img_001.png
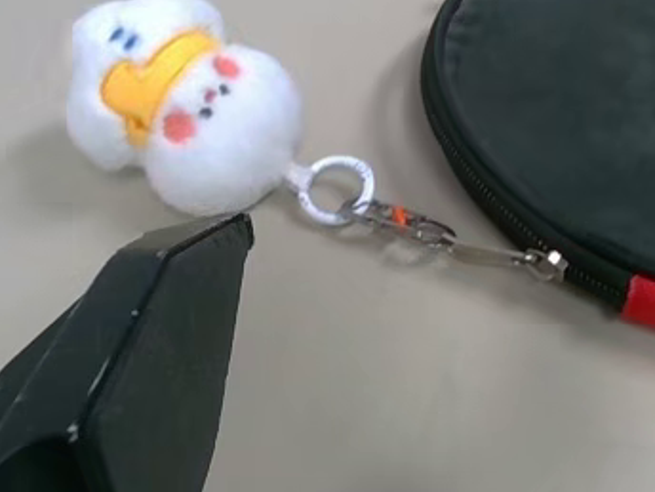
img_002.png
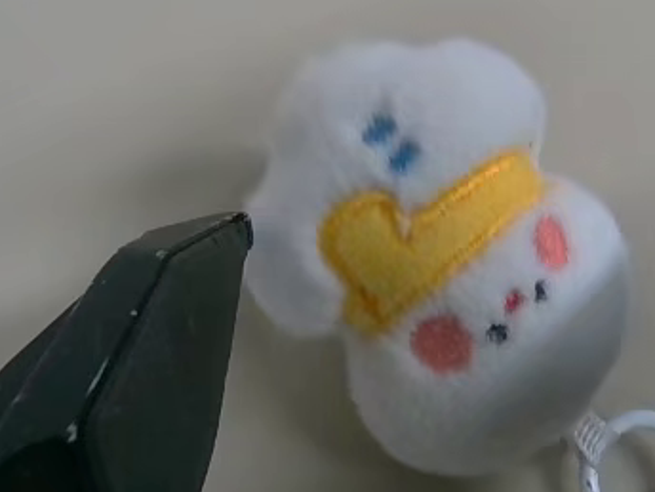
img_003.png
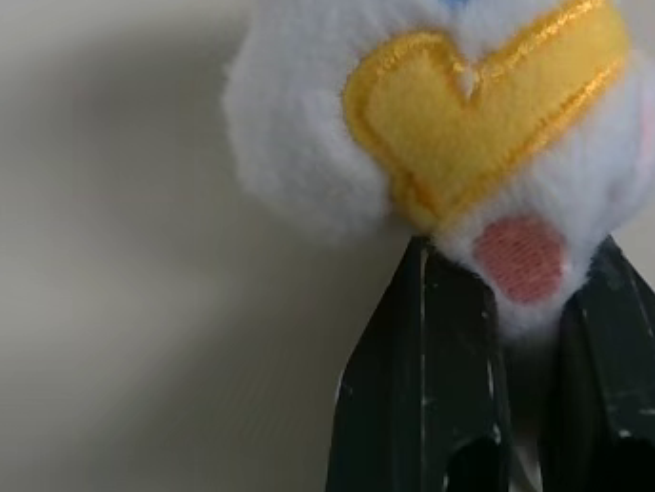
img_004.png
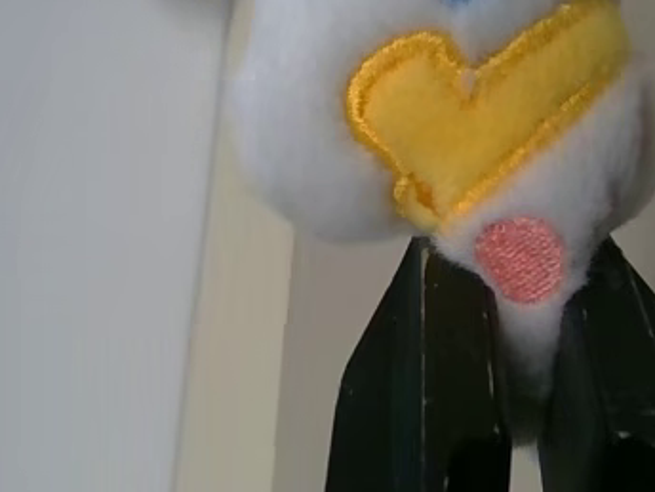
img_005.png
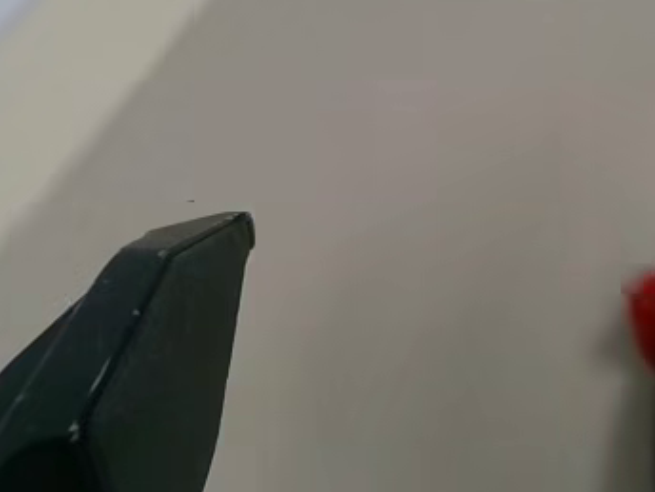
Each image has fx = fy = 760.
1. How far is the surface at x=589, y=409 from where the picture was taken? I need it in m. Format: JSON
{"result_m": 0.197}
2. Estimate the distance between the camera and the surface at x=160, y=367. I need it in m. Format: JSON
{"result_m": 0.075}
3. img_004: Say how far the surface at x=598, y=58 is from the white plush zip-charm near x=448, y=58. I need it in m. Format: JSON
{"result_m": 0.015}
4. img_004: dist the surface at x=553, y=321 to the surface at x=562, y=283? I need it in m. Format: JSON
{"result_m": 0.004}
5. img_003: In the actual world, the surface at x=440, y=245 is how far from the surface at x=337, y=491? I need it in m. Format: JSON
{"result_m": 0.026}
